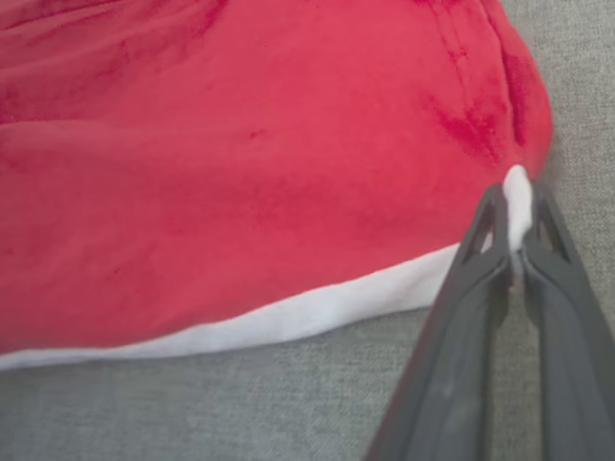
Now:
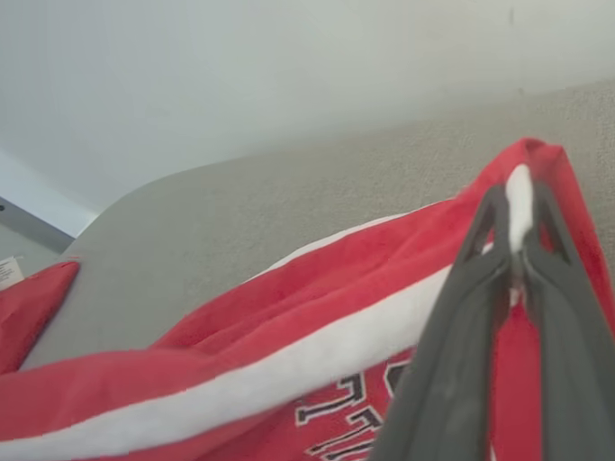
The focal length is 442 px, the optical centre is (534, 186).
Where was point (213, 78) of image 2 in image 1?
out of view
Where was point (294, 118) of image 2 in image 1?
out of view
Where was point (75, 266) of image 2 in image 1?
out of view
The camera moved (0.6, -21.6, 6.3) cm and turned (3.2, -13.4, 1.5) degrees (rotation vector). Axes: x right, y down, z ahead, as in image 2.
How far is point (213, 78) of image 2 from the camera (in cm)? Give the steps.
Same point in image 1: out of view, so can't triangulate
Estimated depth ~ 56.9 cm
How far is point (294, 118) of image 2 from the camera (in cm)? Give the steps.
Same point in image 1: out of view, so can't triangulate
Estimated depth ~ 59.6 cm
